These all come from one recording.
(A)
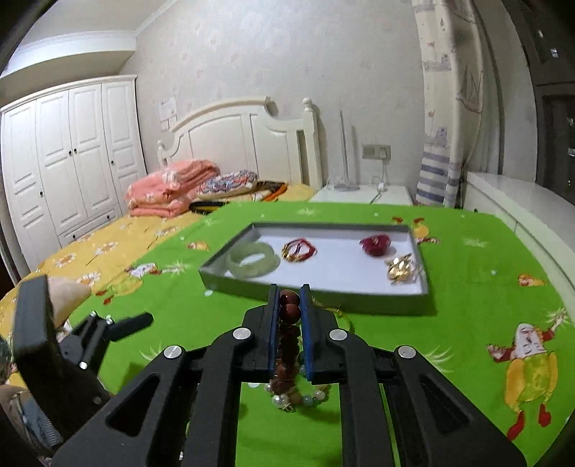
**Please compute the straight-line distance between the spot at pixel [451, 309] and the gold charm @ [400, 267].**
8.7 cm

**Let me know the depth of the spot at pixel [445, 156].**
73.2 cm

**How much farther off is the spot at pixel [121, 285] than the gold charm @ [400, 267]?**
7.1 cm

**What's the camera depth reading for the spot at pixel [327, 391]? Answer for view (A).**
14.8 cm

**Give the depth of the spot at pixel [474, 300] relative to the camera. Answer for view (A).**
19.2 cm

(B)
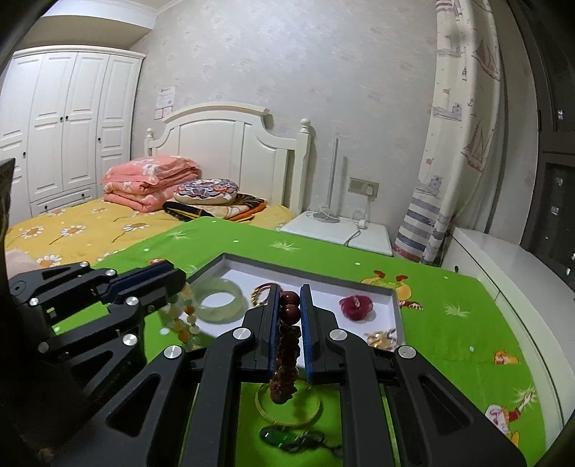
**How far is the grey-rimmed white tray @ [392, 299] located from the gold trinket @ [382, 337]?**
8.7 cm

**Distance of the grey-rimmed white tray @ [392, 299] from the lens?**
29.8 cm

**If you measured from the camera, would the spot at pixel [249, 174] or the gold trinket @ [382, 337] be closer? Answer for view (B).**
The gold trinket @ [382, 337]

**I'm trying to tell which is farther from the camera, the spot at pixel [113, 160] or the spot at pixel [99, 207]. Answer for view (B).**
The spot at pixel [113, 160]

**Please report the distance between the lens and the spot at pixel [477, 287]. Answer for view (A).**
20.7 cm

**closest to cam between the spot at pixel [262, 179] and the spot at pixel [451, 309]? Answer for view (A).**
The spot at pixel [451, 309]

